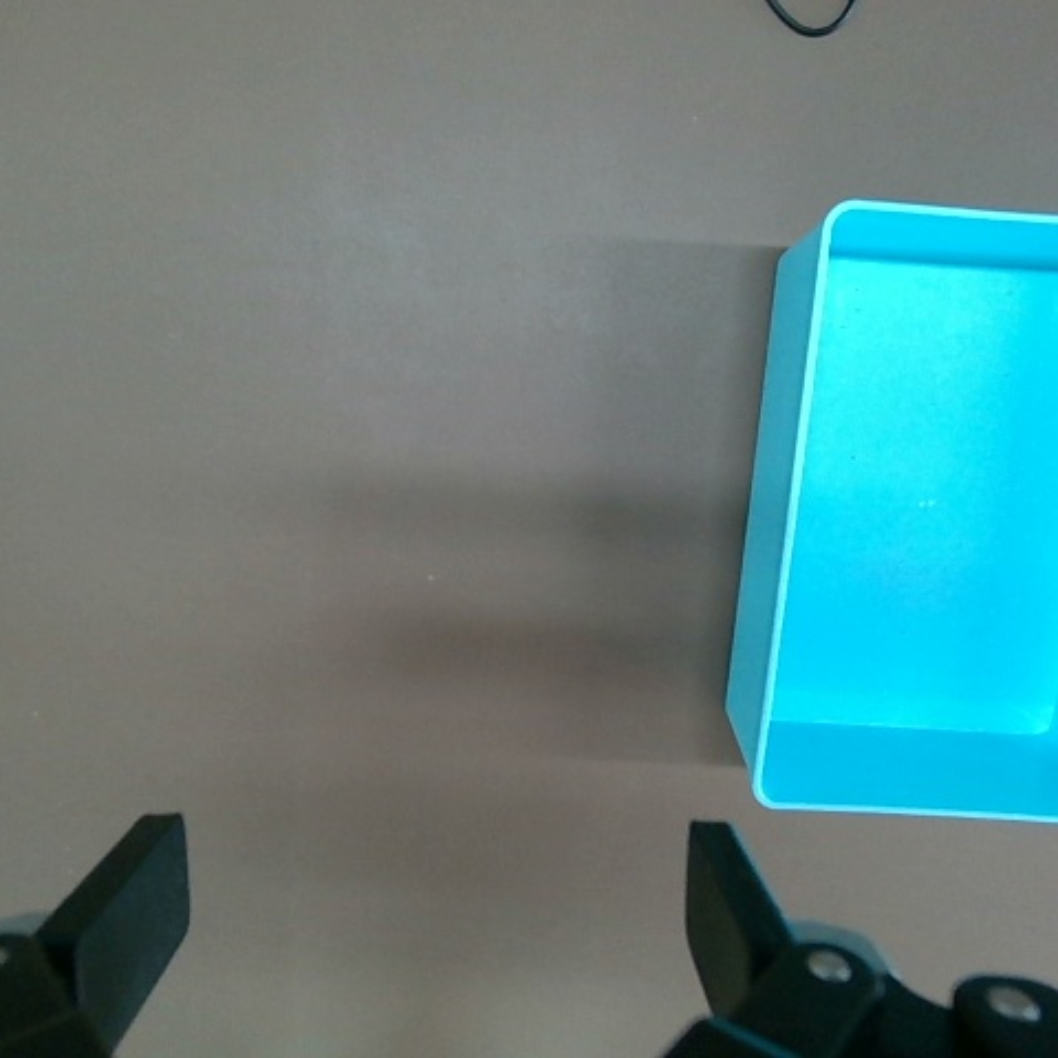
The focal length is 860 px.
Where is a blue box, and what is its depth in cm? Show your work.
Position in the image: (770, 552)
Endpoints: (957, 817), (990, 212)
Apparent span = √((990 − 957)² + (817 − 212)²) = 606 px
Real span ≈ 32.3 cm
Distance from the camera = focal length × real span / apparent span = 860 × 32.3 / 606 = 45.8 cm
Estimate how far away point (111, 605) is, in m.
0.553
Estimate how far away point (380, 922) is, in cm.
59.6
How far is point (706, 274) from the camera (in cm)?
51.5
